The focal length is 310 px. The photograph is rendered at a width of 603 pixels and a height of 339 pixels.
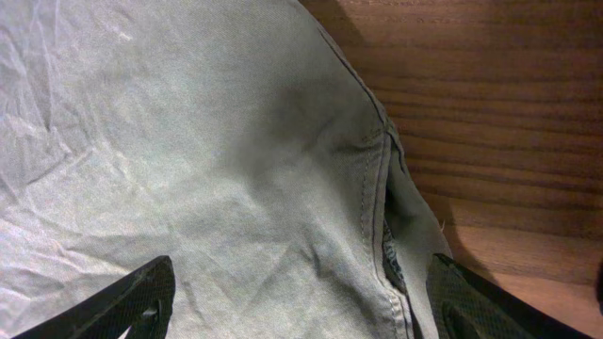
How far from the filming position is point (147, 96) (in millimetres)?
137

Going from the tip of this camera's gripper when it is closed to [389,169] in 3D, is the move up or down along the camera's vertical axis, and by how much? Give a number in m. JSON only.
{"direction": "up", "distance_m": 0.034}

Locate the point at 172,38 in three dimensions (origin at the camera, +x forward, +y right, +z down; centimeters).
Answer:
(13.1, -5.4, -5.6)

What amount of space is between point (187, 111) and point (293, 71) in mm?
50

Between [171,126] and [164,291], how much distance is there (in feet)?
0.244

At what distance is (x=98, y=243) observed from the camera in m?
0.152

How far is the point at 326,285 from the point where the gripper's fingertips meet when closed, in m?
0.035

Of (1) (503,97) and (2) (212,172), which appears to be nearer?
(1) (503,97)

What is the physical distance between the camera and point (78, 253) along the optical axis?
0.512ft

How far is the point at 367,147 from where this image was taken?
0.386 feet

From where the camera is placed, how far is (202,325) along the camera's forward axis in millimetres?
145

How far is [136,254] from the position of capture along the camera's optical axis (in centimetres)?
14.9

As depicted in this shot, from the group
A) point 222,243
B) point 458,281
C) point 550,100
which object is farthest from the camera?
point 222,243

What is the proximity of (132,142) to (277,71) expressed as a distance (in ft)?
0.249

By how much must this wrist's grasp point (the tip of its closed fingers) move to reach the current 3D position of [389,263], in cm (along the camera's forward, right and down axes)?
(2.4, 3.6, 0.2)

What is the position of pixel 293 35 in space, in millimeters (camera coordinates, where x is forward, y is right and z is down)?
(120, -2, -52)

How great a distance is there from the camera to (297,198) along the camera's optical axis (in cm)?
12.6

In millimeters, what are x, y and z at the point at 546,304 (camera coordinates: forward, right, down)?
(118, 97, 53)

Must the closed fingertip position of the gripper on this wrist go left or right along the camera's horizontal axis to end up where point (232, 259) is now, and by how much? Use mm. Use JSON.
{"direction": "left", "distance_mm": 30}

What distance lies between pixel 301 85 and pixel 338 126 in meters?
0.022

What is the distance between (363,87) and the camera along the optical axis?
0.119m

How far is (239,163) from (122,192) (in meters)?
0.062

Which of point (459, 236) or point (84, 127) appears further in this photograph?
point (84, 127)

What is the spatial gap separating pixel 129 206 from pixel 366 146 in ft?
0.374

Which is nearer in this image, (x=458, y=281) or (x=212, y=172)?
(x=458, y=281)

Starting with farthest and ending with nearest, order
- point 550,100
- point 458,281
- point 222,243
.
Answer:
point 222,243
point 550,100
point 458,281

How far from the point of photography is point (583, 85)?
0.107 m
